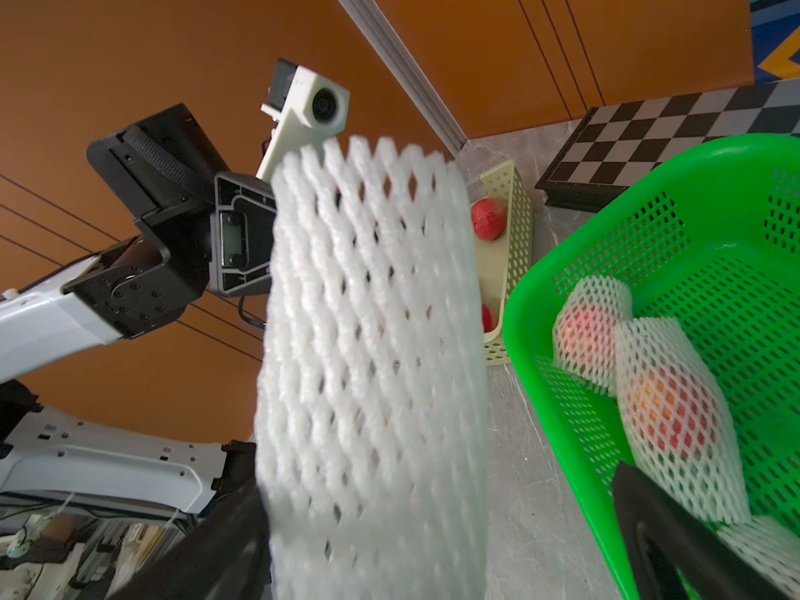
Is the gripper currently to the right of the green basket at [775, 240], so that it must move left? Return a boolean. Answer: False
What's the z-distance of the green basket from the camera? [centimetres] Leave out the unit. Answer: 29.3
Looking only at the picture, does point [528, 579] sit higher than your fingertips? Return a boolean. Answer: False
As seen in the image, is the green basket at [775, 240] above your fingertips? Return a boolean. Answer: True
